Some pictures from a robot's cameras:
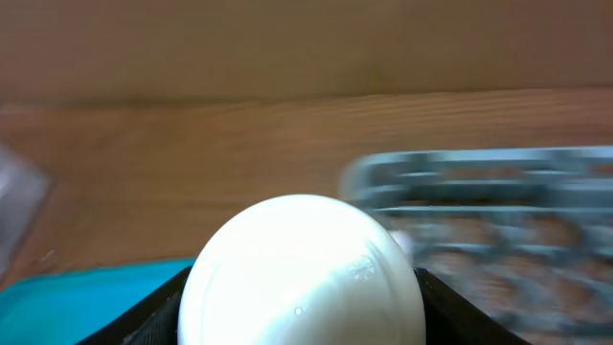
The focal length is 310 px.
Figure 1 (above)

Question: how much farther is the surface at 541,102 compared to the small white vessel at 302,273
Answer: About 0.275 meters

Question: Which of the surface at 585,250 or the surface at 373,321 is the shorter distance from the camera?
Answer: The surface at 373,321

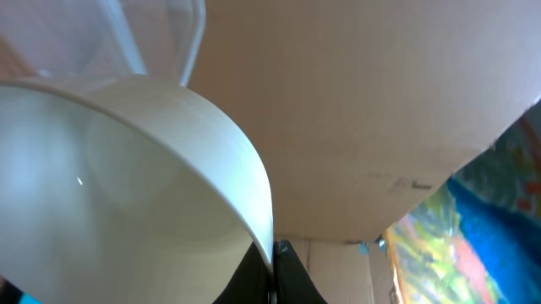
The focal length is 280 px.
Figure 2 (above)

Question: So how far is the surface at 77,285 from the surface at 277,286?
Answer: About 0.103 meters

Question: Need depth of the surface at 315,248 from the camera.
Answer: About 1.356 meters

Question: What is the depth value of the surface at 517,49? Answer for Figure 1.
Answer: About 0.326 meters

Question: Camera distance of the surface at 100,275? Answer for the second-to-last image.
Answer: About 0.354 meters

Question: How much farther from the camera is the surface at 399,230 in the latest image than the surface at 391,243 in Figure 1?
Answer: 1.366 meters

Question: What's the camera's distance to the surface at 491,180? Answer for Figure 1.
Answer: About 0.254 meters

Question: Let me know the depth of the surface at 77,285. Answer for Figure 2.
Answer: About 0.118 meters

